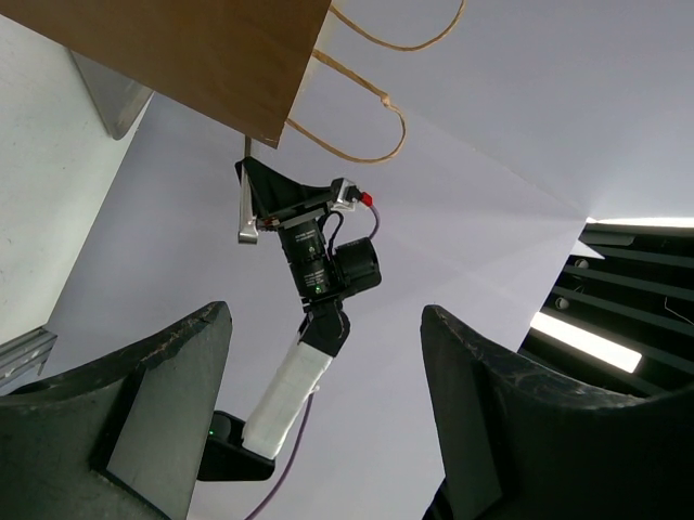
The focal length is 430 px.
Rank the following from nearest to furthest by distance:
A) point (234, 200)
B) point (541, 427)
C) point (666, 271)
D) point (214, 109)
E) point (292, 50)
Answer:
point (541, 427) → point (292, 50) → point (214, 109) → point (234, 200) → point (666, 271)

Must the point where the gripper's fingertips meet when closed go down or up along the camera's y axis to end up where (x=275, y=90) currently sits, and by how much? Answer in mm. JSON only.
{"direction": "up", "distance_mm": 135}

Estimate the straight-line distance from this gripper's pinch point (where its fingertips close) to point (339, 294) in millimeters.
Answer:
450

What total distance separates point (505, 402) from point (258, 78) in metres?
0.270

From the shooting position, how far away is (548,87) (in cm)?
62.0

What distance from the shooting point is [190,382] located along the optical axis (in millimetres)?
109

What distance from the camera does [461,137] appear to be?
2.965 ft

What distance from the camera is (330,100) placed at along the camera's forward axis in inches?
34.41

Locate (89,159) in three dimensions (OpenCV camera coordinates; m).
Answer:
(-0.389, -0.164, 0.660)

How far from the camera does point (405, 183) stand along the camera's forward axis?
91.4cm

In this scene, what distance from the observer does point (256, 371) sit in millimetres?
909

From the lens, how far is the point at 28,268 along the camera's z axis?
629mm

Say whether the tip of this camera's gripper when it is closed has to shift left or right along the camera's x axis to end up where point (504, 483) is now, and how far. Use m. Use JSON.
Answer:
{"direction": "right", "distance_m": 0.035}

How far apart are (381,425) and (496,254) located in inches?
18.29

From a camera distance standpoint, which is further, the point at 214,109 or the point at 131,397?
the point at 214,109

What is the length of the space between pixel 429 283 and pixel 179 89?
714 millimetres

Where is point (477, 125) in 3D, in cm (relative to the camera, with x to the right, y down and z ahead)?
(26.9, -27.0, 82.1)

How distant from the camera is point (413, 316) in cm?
94.3

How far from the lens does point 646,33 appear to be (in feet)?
1.507

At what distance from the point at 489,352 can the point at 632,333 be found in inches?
96.66

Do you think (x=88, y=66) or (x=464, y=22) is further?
(x=464, y=22)

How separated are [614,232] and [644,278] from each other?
361 mm

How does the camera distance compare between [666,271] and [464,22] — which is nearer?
[464,22]

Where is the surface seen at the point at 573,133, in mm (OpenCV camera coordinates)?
(389, -217, 699)

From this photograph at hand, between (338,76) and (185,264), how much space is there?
496mm

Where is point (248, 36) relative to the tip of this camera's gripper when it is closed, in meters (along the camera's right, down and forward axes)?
(-0.048, -0.152, 0.100)

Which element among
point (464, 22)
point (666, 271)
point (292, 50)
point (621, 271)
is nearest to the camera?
point (292, 50)
